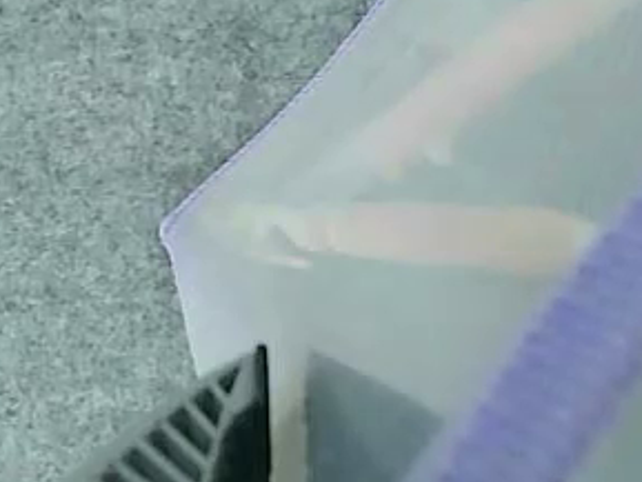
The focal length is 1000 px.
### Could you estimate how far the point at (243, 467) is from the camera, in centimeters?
11.7 cm

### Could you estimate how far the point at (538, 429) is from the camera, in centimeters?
8.3 cm

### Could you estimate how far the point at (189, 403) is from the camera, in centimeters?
12.2 cm

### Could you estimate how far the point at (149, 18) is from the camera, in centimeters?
27.3 cm

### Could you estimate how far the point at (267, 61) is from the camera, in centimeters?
27.0 cm

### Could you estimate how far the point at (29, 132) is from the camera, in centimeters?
27.6 cm

